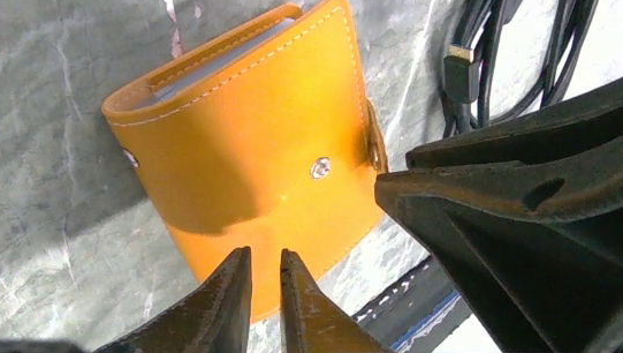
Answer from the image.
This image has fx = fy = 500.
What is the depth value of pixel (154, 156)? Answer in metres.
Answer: Roughly 0.135 metres.
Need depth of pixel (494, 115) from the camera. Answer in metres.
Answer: Roughly 0.318 metres from the viewpoint.
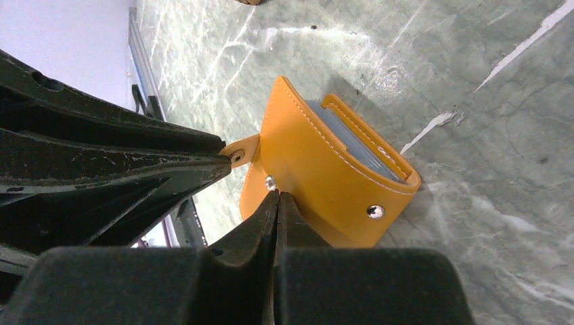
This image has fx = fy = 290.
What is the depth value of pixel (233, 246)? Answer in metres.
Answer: Roughly 0.078 metres.
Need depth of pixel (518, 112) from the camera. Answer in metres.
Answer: Roughly 0.086 metres from the viewpoint.
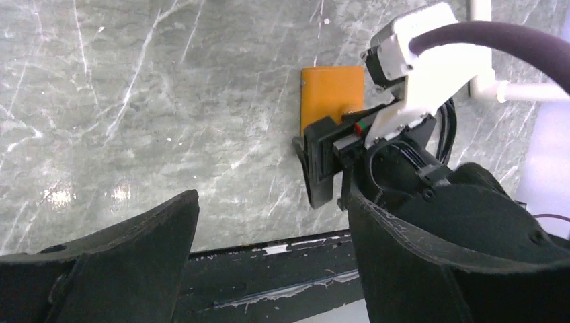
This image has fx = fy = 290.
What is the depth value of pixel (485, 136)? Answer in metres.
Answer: Roughly 0.535 metres.
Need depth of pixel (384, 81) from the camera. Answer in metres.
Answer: Roughly 0.167 metres from the viewpoint.
